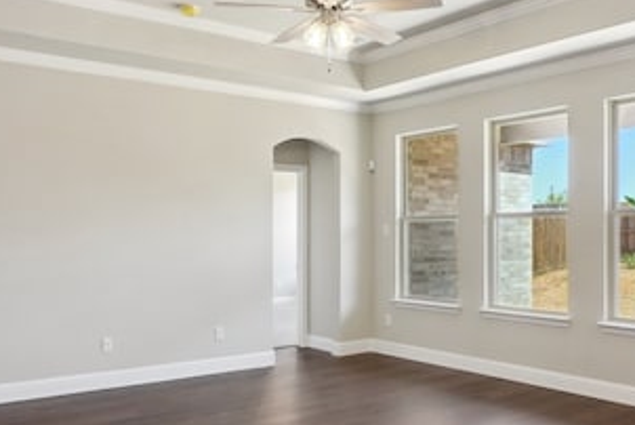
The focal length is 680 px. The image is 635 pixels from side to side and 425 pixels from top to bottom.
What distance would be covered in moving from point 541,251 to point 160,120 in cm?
355

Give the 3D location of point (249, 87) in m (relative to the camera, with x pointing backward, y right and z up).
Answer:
(-6.51, -0.64, 1.18)

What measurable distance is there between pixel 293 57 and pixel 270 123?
2.49 ft

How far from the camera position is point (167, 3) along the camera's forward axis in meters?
5.22

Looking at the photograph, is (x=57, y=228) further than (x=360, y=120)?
No

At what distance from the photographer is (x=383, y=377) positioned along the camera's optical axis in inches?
240

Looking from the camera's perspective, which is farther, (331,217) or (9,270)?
(331,217)

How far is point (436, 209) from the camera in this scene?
6.97 meters

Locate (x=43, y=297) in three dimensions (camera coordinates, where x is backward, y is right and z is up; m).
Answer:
(-5.45, -2.17, -0.68)

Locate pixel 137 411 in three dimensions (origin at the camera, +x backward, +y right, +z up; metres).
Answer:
(-4.99, -1.31, -1.47)

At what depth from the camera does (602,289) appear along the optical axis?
5.27 m

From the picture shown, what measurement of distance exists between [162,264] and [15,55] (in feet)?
6.67

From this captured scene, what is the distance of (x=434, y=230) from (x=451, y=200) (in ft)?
1.18

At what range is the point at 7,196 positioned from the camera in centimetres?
533

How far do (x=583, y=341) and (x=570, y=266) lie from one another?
24.5 inches

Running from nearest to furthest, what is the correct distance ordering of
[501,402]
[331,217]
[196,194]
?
1. [501,402]
2. [196,194]
3. [331,217]

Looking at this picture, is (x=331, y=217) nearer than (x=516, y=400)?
No

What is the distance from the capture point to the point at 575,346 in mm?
5440

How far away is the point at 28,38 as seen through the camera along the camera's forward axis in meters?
5.04

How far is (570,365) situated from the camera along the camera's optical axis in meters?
5.46

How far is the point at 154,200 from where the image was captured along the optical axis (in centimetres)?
603

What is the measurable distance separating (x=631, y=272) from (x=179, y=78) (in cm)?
414

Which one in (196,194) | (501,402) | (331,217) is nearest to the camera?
(501,402)
